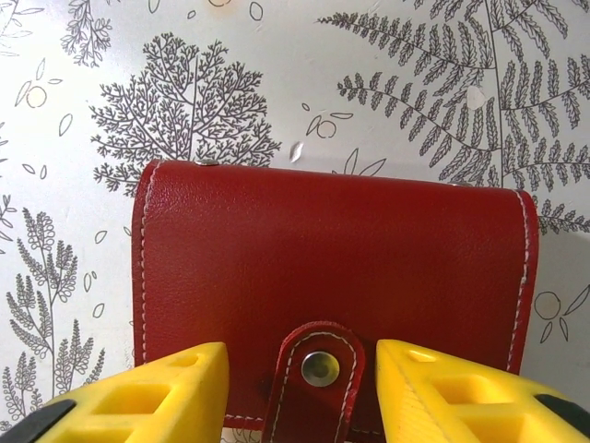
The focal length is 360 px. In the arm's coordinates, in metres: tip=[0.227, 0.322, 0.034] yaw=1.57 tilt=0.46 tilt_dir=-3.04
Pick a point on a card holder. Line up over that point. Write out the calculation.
Card holder: at (332, 259)
Spot straight below the gripper: (302, 358)
Gap right in the image ≈ 0.008 m
Gap up in the image ≈ 0.026 m
Image right, in the arm's axes = (cos(yaw), sin(yaw)) = (cos(1.57), sin(1.57)) = (0.001, 1.000)
Image up, in the arm's axes = (-sin(yaw), cos(yaw)) = (-1.000, 0.001)
Move = gap right × image right + gap up × image up = 0.008 × (0.001, 1.000) + 0.026 × (-1.000, 0.001) = (-0.026, 0.008) m
Target = tip + move = (0.227, 0.322) + (-0.026, 0.008) = (0.201, 0.330) m
Length of the move = √((-0.026)² + 0.008²) = 0.027 m
Lined up before the move (within 0.02 m)? 0.027 ≥ 0.02, so no
